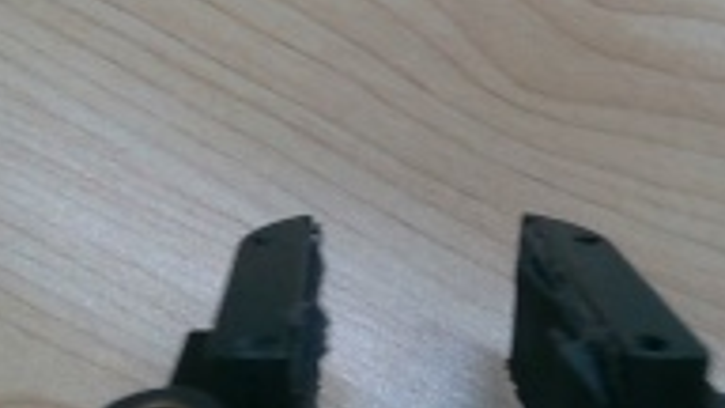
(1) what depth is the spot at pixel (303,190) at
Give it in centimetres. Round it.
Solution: 14 cm
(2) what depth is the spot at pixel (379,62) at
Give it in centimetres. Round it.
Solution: 15 cm
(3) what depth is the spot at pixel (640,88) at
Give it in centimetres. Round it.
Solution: 15 cm
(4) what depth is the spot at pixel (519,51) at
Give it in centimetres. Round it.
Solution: 15 cm
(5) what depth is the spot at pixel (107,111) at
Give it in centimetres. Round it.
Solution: 15 cm
